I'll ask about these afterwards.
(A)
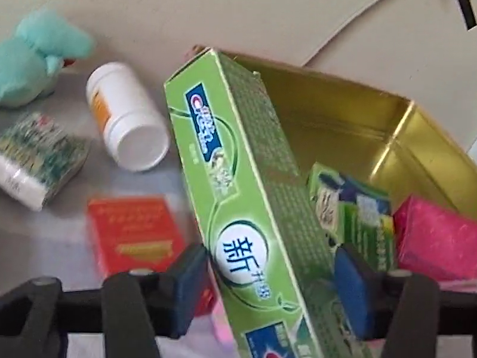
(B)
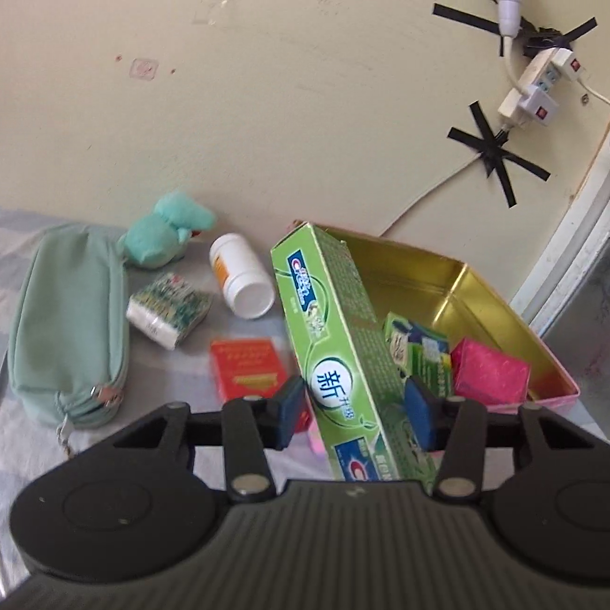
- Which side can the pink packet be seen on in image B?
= right
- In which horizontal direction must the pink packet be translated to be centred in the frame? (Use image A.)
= left
